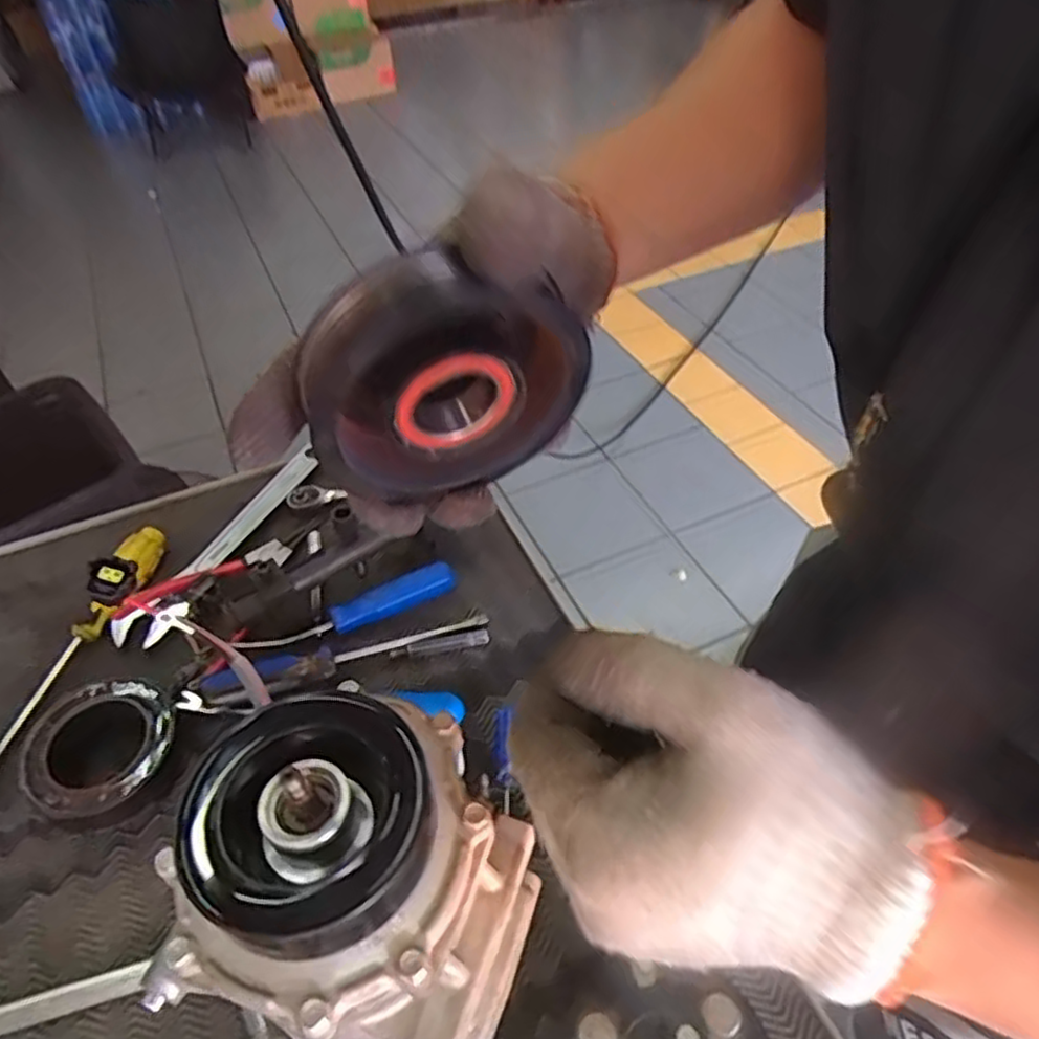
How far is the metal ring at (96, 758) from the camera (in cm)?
48.5
